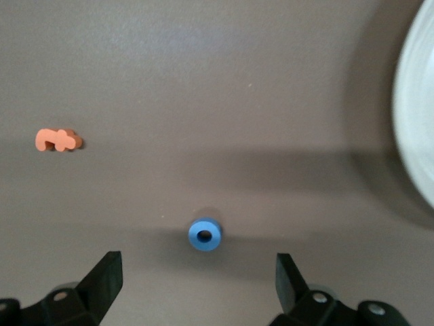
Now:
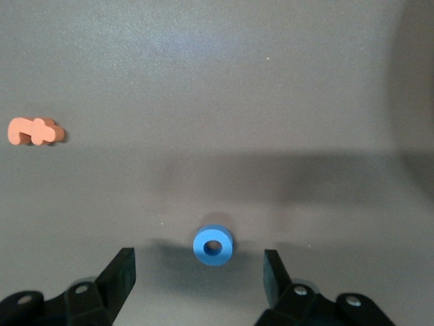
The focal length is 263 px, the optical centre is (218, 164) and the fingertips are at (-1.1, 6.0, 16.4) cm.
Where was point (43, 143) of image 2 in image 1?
[65, 150]
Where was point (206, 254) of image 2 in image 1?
[199, 241]
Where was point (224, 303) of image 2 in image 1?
[214, 282]
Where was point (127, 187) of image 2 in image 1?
[133, 185]
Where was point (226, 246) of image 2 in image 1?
[216, 235]
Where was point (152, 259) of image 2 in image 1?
[154, 245]
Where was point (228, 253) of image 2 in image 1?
[217, 241]
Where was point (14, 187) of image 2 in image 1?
[38, 185]
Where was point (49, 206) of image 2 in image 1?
[67, 201]
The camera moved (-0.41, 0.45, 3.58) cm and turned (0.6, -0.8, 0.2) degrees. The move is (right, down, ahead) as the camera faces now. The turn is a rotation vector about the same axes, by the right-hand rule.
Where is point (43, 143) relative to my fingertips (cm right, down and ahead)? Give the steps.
Same point in image 1: (65, 150)
Lens distortion: small
Corrected for the turn = (65, 150) rotated by (-0.6, 0.8, -0.2) degrees = (70, 153)
Shift in x = 70 − 43 = 27 px
Pixels from centre = 70 − 218 = -148 px
Depth = (focal length × move right − pixels from centre × move ahead) ÷ shift = (263 × (-0.41) − (-148) × 3.58) ÷ 27 = (-107.83 − (-529.84)) ÷ 27 = 422.01 ÷ 27 = 15.6 cm
Right of the camera = (x − centre x) × depth ÷ focal length = (43 − 218) × 15.6 ÷ 263 = -10.4 cm
Down from the camera = (y − centre y) × depth ÷ focal length = (143 − 164) × 15.6 ÷ 263 = -1.2 cm
Offset = (right, down, depth) − fingertips = (-10.4, -1.2, 15.6) − (-1.1, 6.0, 16.4) = (-9.3, -7.2, -0.8) cm
Between the fingers? no
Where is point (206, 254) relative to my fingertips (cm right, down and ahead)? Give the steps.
Same point in image 1: (199, 241)
Lens distortion: small
Corrected for the turn = (199, 241) rotated by (-0.6, 0.8, -0.2) degrees = (203, 244)
Shift in y = 244 − 254 = -10 px
Pixels from centre = 244 − 164 = 80 px
Depth = (focal length × move down − pixels from centre × move ahead) ÷ shift = (263 × 0.45 − 80 × 3.58) ÷ (-10) = (118.35 − 286.4) ÷ (-10) = -168.05 ÷ (-10) = 16.8 cm
Right of the camera = (x − centre x) × depth ÷ focal length = (206 − 218) × 16.8 ÷ 263 = -0.8 cm
Down from the camera = (y − centre y) × depth ÷ focal length = (254 − 164) × 16.8 ÷ 263 = 5.7 cm
Offset = (right, down, depth) − fingertips = (-0.8, 5.7, 16.8) − (-1.1, 6.0, 16.4) = (0.3, -0.3, 0.4) cm
Between the fingers? yes
